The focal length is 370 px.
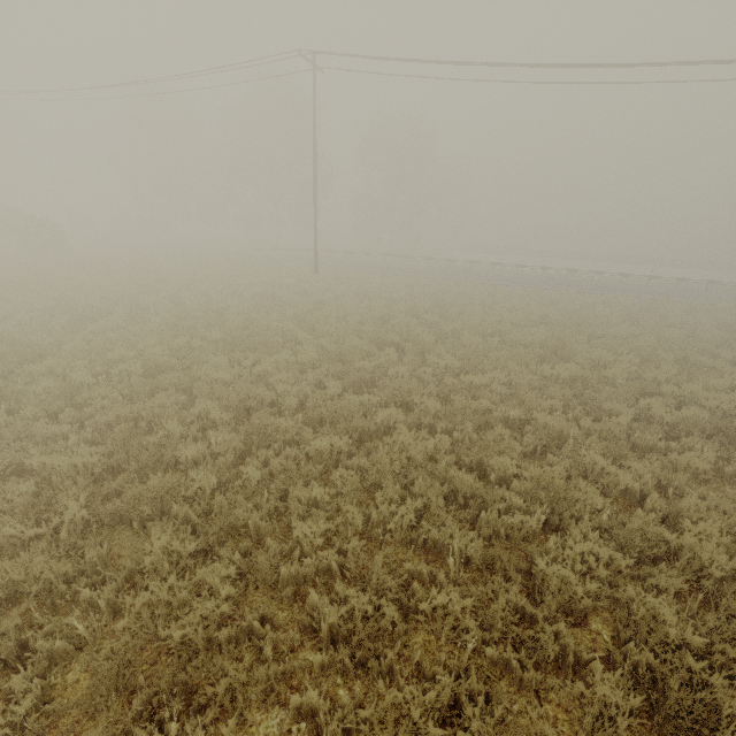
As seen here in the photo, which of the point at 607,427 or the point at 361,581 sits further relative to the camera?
the point at 607,427

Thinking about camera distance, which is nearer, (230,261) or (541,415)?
(541,415)

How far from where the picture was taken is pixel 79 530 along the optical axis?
15.3ft

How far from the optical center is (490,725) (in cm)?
297

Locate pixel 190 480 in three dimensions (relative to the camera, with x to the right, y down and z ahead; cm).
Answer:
(-275, 174, 570)

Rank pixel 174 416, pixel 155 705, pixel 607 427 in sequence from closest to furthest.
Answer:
1. pixel 155 705
2. pixel 174 416
3. pixel 607 427

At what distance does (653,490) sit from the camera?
5.89m

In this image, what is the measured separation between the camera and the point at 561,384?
384 inches

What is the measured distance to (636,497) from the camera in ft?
19.5

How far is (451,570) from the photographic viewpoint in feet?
14.5

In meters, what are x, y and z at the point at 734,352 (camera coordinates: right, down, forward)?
(12.48, -0.53, 12.54)

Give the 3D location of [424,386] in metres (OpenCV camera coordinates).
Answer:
(1.40, 0.47, 9.03)

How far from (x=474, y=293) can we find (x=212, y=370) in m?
16.3

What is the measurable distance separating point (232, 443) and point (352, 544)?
2.69m

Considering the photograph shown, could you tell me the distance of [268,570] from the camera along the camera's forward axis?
14.0 feet

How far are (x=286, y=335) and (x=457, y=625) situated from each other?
389 inches

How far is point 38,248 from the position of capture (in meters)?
28.1

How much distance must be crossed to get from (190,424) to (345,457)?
317 cm

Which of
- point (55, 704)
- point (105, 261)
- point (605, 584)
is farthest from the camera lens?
point (105, 261)

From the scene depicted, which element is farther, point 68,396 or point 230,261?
point 230,261

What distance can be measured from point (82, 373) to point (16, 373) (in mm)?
1306
